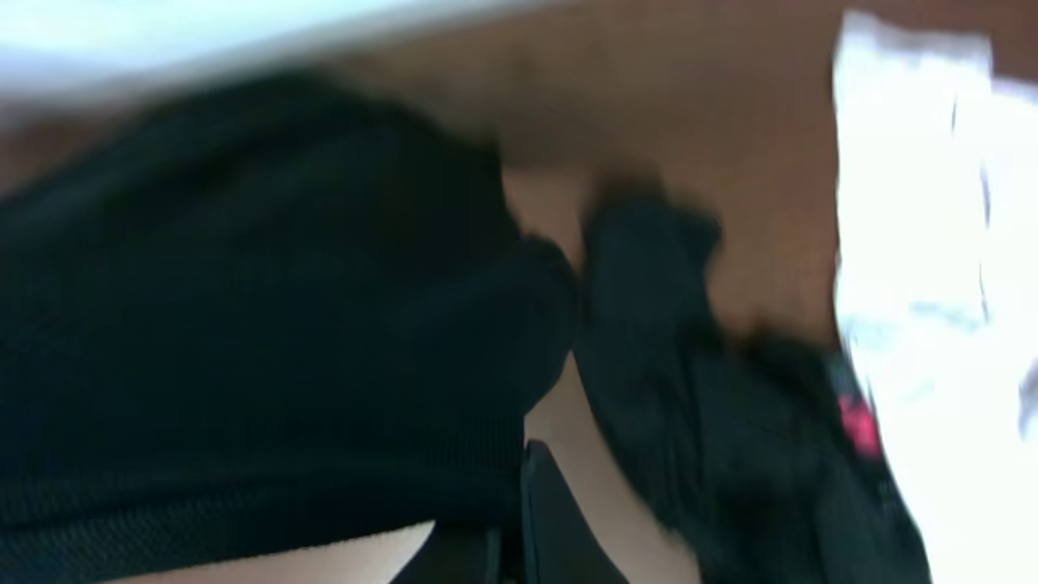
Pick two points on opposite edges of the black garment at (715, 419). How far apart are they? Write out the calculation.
Actual span: about 17.4 cm
Edge pixels: (623, 468), (826, 363)
Span in the image = sqrt((826 - 623)^2 + (468 - 363)^2) = 229 px
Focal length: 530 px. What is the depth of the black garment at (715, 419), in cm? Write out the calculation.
Distance = focal length * actual span / span in the image = 530 * 17.4 / 229 = 40.3 cm
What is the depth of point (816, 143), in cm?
44.5
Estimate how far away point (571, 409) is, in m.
0.431
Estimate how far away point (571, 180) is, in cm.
46.3
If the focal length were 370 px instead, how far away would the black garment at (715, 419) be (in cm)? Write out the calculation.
Distance = focal length * actual span / span in the image = 370 * 17.4 / 229 = 28.1 cm
